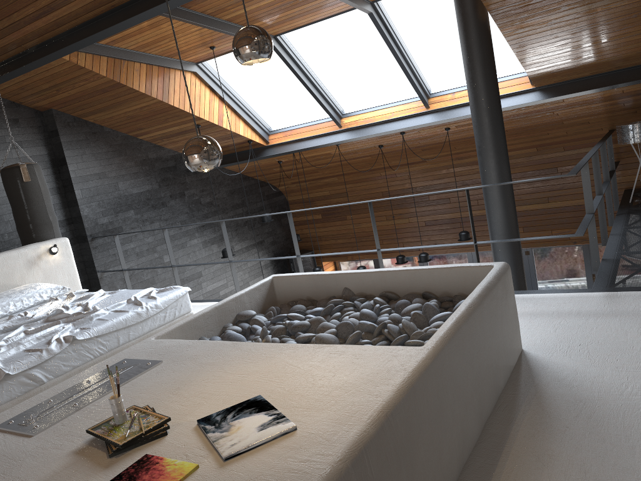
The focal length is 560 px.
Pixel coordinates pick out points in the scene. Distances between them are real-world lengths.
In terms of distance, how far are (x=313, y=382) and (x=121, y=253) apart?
566cm

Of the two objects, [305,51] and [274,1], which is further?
[305,51]

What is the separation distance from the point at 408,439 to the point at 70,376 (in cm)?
238

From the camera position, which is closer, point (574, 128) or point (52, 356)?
point (52, 356)

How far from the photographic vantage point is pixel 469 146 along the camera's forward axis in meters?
8.52

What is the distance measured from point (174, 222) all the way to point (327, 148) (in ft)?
8.69

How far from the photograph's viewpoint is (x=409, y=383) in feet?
6.82

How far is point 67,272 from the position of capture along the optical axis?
5622mm

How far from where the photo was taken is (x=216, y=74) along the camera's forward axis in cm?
761

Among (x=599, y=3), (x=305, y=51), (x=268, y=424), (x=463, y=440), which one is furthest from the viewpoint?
(x=305, y=51)

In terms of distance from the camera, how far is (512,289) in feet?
11.2

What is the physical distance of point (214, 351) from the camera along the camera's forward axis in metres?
2.85

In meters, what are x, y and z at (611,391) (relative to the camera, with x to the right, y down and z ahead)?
(1.47, 0.77, 2.81)

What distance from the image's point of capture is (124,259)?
7.28m

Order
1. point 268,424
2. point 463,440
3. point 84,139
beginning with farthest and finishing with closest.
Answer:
point 84,139 > point 463,440 > point 268,424

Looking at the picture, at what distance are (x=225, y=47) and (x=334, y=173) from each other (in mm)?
3714

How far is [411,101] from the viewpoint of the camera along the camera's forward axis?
7262 mm

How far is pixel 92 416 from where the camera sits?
233 centimetres

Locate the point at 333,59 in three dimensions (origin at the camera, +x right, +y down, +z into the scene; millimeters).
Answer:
(161, -2248, 6953)

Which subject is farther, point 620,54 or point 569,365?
point 620,54

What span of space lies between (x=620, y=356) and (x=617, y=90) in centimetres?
445

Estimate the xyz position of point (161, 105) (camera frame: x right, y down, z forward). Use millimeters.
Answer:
(-1993, -1680, 6974)

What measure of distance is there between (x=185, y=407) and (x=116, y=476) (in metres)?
0.47
